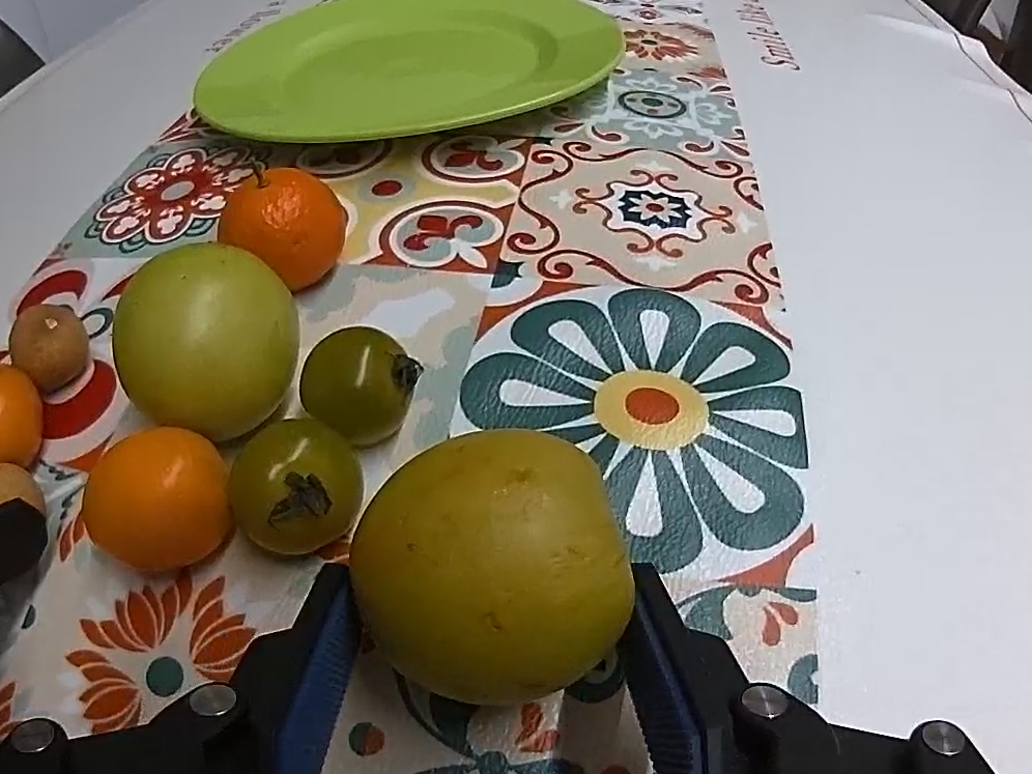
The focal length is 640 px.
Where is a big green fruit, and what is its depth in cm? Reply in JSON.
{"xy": [491, 579], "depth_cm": 9.1}
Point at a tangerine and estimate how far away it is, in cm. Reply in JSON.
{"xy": [279, 215], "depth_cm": 17.4}
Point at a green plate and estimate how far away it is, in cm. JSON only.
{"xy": [428, 55], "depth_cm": 30.5}
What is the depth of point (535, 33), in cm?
30.6
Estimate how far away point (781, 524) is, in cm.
13.9
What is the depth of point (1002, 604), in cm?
11.9
